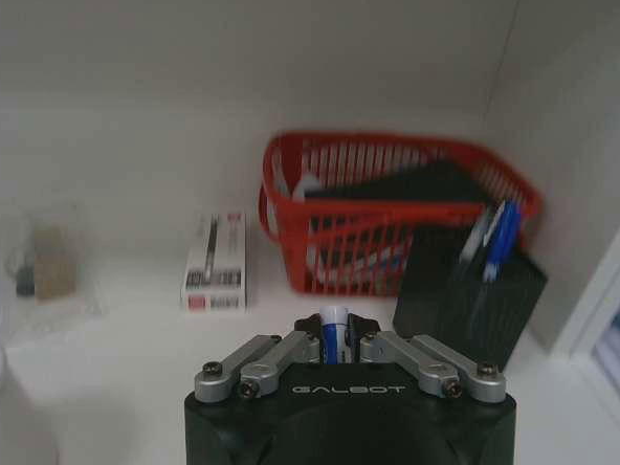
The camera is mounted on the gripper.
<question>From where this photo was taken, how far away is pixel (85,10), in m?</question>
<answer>0.399 m.</answer>
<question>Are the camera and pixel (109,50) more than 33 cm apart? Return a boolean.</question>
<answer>True</answer>
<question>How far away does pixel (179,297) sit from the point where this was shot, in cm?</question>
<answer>39.0 cm.</answer>
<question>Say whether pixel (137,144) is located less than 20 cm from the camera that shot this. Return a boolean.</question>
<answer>False</answer>
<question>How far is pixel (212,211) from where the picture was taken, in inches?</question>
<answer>20.5 in.</answer>
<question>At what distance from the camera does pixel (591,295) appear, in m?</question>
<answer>0.320 m.</answer>
